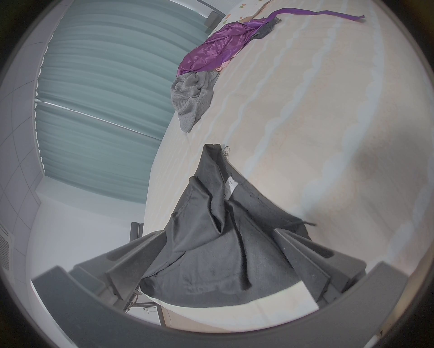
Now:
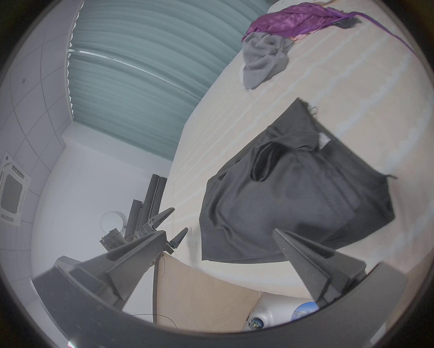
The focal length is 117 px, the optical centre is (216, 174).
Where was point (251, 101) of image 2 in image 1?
[187, 146]
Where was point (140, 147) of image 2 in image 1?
[114, 196]
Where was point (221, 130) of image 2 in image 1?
[170, 177]
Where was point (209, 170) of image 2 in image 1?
[165, 220]
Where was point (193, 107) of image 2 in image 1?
[156, 149]
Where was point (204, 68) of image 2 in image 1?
[159, 110]
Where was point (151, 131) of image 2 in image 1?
[121, 179]
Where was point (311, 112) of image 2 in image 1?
[223, 153]
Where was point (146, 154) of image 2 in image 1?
[120, 202]
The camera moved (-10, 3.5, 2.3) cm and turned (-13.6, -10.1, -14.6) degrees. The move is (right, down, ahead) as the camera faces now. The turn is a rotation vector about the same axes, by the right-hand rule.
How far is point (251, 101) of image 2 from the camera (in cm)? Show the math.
In image 1: (187, 146)
Lens distortion: too large to triangulate
Depth ~ 30.6 cm
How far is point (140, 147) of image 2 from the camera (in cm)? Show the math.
In image 1: (114, 196)
Lens distortion: too large to triangulate
Depth ~ 225.5 cm
